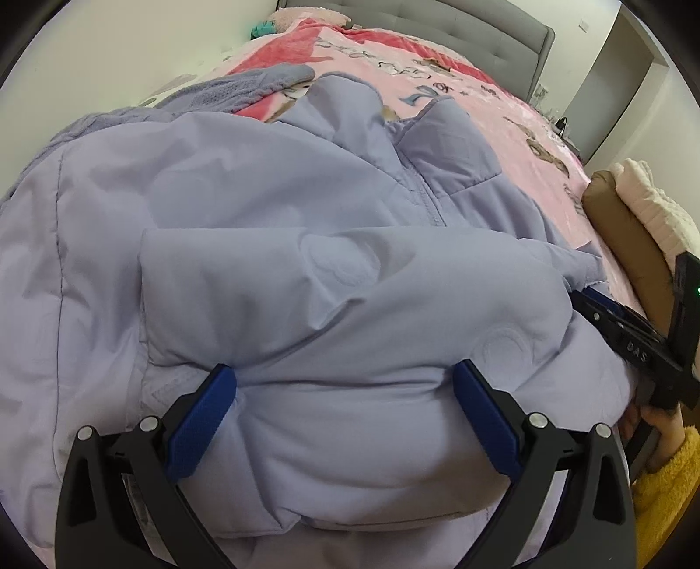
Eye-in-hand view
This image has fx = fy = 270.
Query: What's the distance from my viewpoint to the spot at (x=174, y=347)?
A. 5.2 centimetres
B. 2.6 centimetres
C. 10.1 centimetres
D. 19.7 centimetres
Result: C
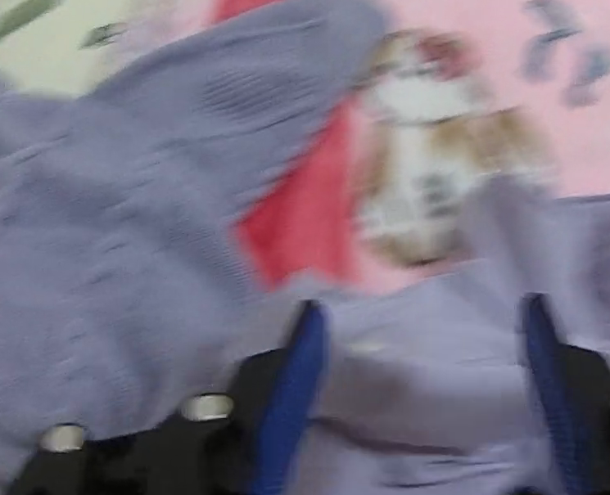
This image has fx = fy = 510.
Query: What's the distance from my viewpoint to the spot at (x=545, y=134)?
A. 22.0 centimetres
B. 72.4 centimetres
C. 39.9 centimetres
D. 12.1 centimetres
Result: C
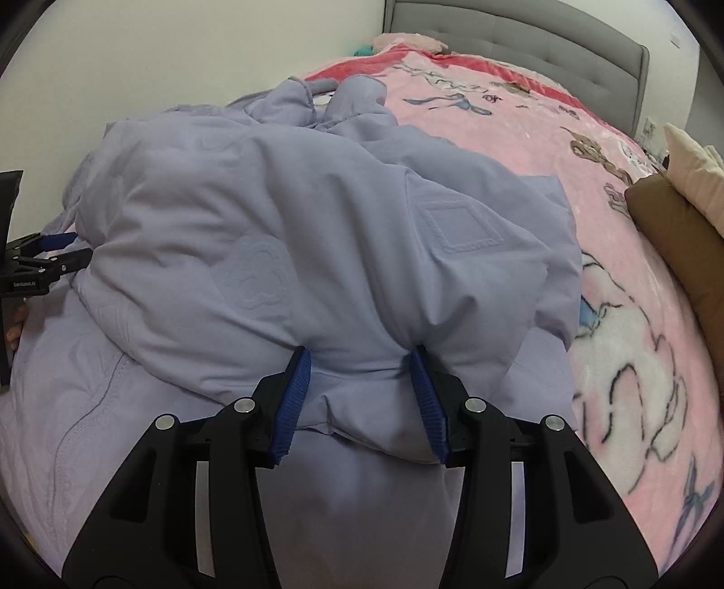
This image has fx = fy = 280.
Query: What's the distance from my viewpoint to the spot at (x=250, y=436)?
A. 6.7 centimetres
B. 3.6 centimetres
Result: A
